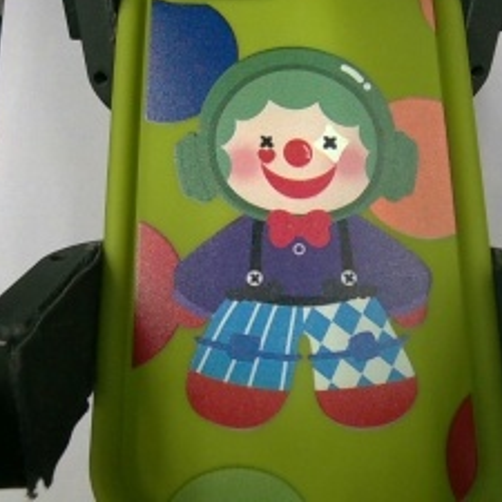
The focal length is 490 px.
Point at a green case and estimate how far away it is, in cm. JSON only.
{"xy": [300, 362], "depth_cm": 7.7}
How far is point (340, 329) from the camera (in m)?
0.078
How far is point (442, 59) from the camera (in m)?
0.089
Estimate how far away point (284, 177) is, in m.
0.083
